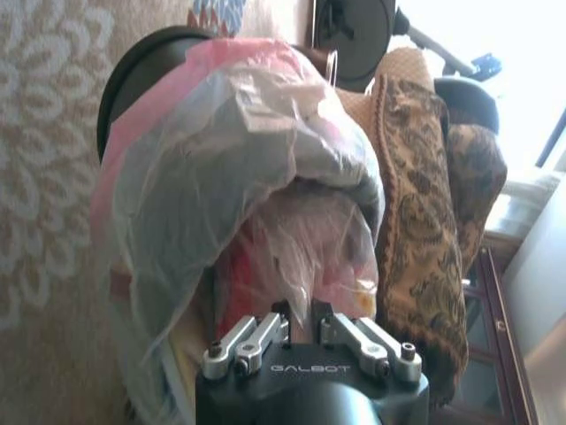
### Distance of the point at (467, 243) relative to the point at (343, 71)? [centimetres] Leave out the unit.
124.7

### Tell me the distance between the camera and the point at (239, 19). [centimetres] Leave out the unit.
87.4

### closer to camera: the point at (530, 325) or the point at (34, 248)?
point at (34, 248)

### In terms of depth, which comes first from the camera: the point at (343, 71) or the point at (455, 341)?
point at (455, 341)

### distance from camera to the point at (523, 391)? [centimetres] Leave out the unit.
217.5

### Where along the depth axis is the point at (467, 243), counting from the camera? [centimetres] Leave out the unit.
108.0

